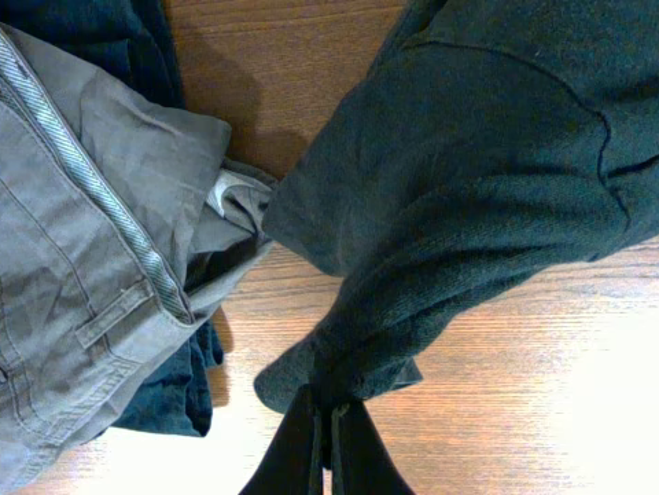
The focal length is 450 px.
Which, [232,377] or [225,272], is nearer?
[225,272]

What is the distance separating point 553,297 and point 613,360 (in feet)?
0.178

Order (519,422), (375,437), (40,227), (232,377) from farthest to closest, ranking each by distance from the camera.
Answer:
(232,377) → (519,422) → (40,227) → (375,437)

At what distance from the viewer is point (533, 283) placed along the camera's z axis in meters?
0.262

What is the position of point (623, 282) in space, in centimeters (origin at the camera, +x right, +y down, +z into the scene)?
(16.9, 2.0, 25.3)

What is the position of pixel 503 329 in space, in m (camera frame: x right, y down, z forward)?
(0.106, 0.050, 0.273)

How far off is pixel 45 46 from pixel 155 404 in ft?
0.762

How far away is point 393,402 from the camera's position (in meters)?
0.298

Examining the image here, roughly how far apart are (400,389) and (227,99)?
0.700 feet

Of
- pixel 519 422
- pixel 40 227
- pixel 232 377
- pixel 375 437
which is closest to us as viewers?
pixel 375 437

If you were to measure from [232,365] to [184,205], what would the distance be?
0.125 m

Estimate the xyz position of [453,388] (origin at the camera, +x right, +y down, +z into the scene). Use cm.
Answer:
(8.0, 9.1, 28.8)

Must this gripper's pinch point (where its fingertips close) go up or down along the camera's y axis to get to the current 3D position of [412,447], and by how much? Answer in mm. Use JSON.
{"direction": "down", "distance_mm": 103}

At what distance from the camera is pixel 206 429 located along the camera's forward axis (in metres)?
0.310

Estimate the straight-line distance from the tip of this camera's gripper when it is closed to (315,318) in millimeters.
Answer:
198

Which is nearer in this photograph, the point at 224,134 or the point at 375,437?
the point at 375,437

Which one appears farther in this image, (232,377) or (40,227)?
(232,377)

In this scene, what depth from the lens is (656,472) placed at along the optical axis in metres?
0.279

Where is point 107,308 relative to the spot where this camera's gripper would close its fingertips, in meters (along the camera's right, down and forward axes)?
(-0.117, -0.001, 0.141)

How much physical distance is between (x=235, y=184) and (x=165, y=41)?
3.78 inches

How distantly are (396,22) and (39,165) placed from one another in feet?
0.676

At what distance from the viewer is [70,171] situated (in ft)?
0.797

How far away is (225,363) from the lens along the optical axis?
12.28 inches

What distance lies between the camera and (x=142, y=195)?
0.249 metres

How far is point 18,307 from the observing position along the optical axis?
24.8cm

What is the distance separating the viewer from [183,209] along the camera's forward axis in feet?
0.803

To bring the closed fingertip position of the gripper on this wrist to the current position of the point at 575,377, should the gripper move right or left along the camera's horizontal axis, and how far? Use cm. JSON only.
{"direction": "right", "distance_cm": 15.2}
